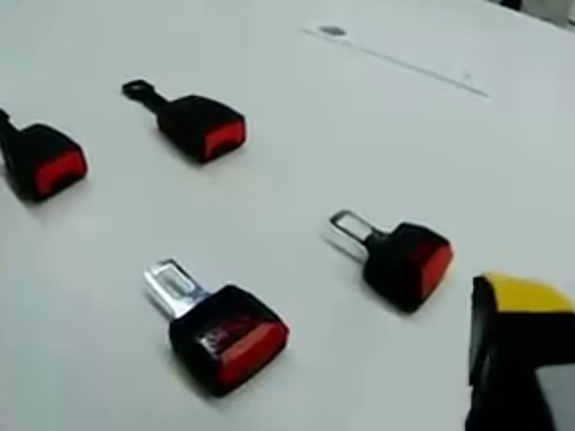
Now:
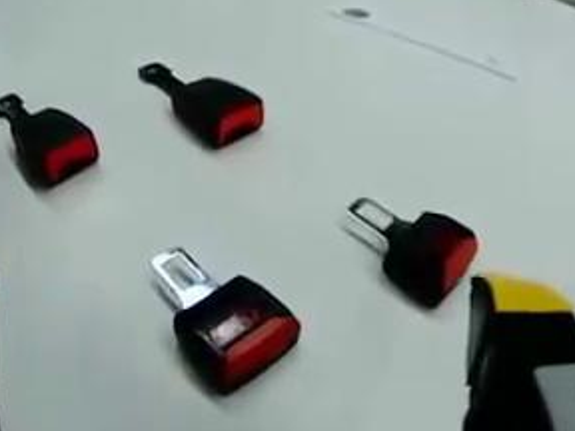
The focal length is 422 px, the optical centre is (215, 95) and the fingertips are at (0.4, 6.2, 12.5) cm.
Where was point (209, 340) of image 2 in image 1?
[205, 344]
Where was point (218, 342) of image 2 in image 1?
[213, 346]
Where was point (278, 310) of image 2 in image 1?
[267, 316]
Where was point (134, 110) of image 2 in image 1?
[120, 126]
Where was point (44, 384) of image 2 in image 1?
[43, 391]
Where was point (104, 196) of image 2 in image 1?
[94, 210]
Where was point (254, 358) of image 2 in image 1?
[246, 361]
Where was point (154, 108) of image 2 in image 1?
[139, 125]
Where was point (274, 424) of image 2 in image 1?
[266, 426]
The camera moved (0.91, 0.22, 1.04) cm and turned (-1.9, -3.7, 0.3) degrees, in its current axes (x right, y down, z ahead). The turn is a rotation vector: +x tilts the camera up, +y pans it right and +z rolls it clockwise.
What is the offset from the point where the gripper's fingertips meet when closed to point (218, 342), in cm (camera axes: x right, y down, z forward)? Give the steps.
In image 1: (213, 346)
Lens distortion: significant, but it mostly cancels in the depth
Without the rotation = (213, 346) rotated by (1.9, 3.7, -0.3) degrees = (241, 328)
Shift in x = 241 - 218 = 23 px
Pixels from centre = 241 - 215 = 26 px
Depth = (focal length × move right - pixels from centre × move ahead) / shift = (422 × 0.91 - 26 × 1.04) / 23 = (384.02 - 27.04) / 23 = 356.98 / 23 = 15.5 cm
Right of the camera ≈ 0.1 cm
Down from the camera ≈ 10.3 cm
Offset = (right, down, depth) - fingertips = (0.1, 10.3, 15.5) - (0.4, 6.2, 12.5) = (-0.3, 4.1, 3.0) cm
Would the fingertips close on that exact spot? no
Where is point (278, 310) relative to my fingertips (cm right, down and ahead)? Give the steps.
In image 1: (267, 316)
Lens distortion: significant, but it mostly cancels in the depth
Without the rotation = (267, 316) rotated by (1.9, 3.7, -0.3) degrees = (295, 300)
Shift in x = 295 - 278 = 17 px
Pixels from centre = 295 - 215 = 80 px
Depth = (focal length × move right - pixels from centre × move ahead) / shift = (422 × 0.91 - 80 × 1.04) / 17 = (384.02 - 83.2) / 17 = 300.82 / 17 = 17.7 cm
Right of the camera ≈ 3.0 cm
Down from the camera ≈ 10.0 cm
Offset = (right, down, depth) - fingertips = (3.0, 10.0, 17.7) - (0.4, 6.2, 12.5) = (2.6, 3.8, 5.2) cm
Would the fingertips close on that exact spot? no
